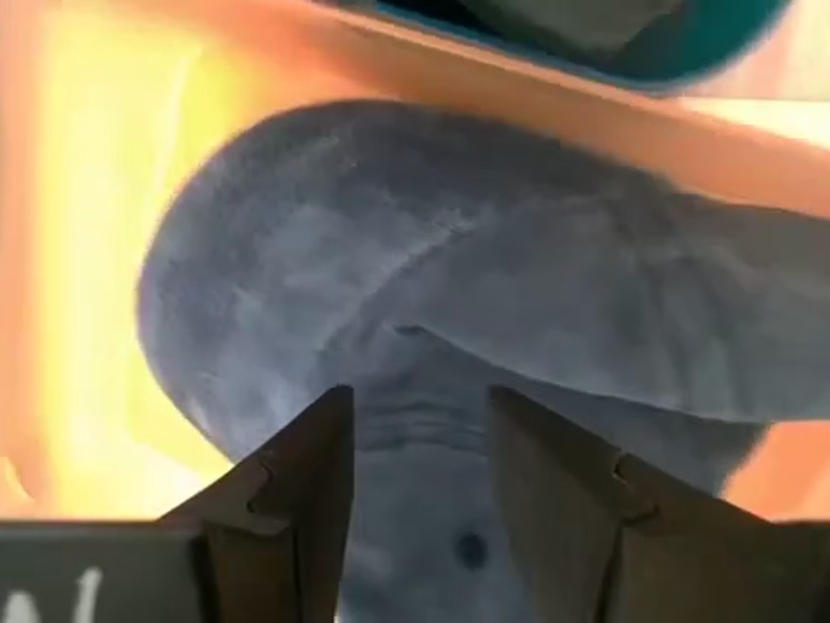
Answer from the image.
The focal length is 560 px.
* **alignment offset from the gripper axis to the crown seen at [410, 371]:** left: 0.1 inches; up: 0.2 inches
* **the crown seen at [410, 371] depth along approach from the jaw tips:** 0.4 inches
